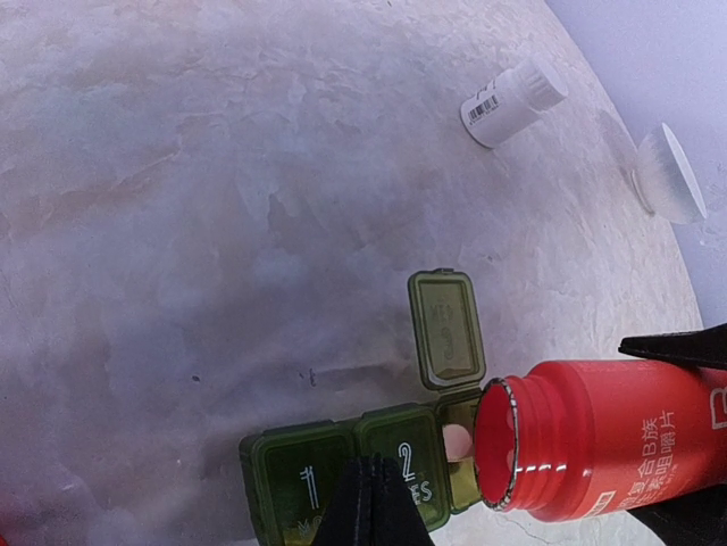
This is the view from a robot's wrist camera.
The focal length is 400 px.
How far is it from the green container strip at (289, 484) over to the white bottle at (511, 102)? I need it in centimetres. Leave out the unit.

20

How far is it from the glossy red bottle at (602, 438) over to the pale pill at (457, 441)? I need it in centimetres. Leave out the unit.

5

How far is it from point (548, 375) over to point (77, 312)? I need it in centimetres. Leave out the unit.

14

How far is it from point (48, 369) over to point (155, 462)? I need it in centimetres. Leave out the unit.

4

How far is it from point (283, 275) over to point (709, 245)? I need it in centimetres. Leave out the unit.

64

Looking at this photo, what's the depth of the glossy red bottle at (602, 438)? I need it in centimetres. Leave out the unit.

9

